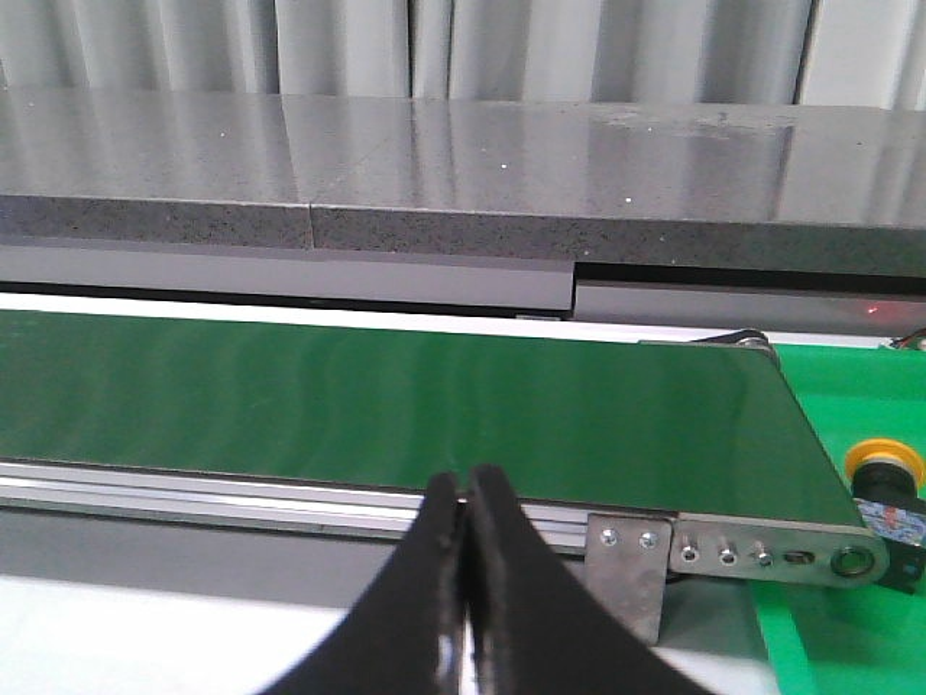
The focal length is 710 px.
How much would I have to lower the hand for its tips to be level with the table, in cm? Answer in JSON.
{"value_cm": 18.1}
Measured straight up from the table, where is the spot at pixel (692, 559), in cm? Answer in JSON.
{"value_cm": 5.4}
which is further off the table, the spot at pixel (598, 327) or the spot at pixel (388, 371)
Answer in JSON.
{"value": "spot at pixel (388, 371)"}
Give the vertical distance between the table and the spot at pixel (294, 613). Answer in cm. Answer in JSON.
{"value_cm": 0.0}
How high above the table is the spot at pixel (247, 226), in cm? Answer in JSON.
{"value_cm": 7.7}
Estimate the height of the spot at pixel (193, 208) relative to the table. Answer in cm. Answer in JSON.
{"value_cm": 8.9}
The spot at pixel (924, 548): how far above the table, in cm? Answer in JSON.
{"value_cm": 2.9}
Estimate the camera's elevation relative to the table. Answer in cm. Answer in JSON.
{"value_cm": 26.0}
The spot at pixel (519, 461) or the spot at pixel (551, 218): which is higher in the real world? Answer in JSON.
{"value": "spot at pixel (551, 218)"}
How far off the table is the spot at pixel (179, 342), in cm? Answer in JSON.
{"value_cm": 7.1}
